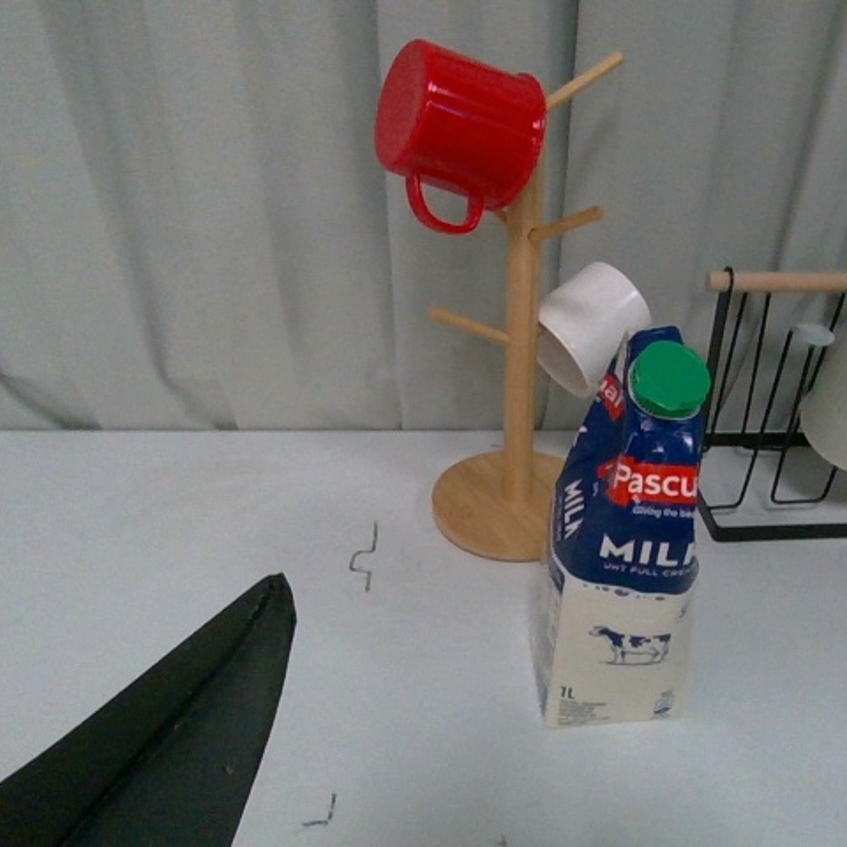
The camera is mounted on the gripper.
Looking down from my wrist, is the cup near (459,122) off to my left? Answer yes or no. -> Yes.
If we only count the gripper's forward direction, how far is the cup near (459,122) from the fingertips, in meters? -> 0.300
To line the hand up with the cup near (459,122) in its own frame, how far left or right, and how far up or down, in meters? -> 0.031 to the left / 0.029 up
